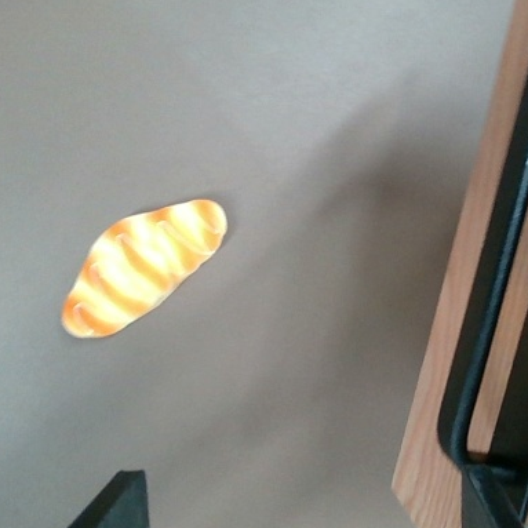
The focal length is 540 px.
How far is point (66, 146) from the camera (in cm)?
37.5
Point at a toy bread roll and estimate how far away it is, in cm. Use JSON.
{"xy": [145, 266], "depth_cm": 36.7}
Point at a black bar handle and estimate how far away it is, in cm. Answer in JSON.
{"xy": [516, 232], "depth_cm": 17.9}
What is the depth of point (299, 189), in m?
0.42
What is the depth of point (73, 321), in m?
0.36
